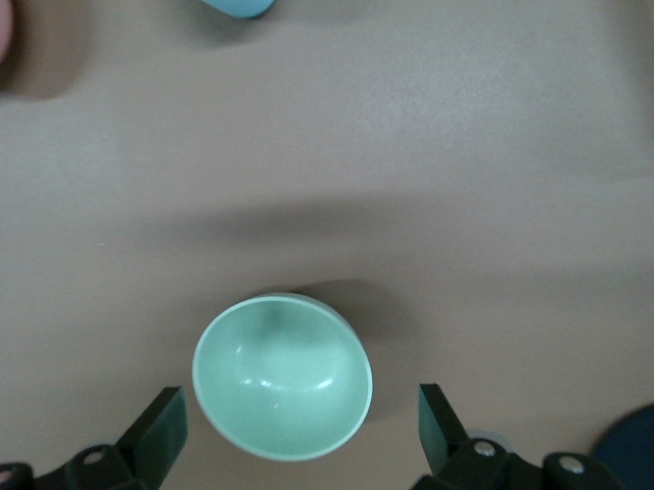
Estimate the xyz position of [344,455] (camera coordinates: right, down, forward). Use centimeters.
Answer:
(1.4, 18.8, 35.3)

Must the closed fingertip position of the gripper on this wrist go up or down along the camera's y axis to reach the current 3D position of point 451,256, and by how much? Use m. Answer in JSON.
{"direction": "up", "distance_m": 0.052}

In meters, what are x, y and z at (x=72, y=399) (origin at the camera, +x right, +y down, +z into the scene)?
(-0.244, 0.145, 0.371)

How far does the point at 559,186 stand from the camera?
28.0 cm

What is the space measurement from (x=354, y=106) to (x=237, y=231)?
5.15 inches

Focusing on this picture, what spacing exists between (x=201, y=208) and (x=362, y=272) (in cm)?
13.7

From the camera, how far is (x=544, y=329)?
305 millimetres

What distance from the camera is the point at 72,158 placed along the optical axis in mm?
317

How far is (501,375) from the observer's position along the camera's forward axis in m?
0.318

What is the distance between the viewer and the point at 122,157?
0.312 meters

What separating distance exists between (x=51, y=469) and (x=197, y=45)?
0.425 metres

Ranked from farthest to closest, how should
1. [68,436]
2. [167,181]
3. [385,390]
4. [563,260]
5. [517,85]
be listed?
[68,436]
[385,390]
[167,181]
[563,260]
[517,85]

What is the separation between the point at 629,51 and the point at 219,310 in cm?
35.1

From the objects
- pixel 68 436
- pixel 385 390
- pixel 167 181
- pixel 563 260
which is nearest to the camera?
pixel 563 260

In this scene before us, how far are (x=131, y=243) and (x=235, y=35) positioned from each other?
184mm

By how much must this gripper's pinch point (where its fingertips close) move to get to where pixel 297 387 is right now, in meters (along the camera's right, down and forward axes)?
(-0.016, 0.061, 0.174)

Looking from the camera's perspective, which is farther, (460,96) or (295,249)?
(295,249)

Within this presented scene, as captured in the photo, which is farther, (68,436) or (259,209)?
(68,436)

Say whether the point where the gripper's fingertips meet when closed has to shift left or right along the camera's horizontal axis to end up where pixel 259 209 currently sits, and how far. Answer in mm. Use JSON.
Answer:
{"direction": "left", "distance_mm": 44}

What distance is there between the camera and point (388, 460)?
0.348 m

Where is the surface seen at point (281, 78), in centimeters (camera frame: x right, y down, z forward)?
(-3.5, -12.2, 28.5)

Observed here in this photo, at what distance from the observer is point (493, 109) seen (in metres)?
0.274

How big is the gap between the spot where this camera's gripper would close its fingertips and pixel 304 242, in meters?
0.161

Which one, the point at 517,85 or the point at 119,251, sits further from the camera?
the point at 119,251

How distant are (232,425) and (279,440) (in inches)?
1.61

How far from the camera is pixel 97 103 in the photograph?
0.304 m

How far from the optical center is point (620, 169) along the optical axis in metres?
0.273
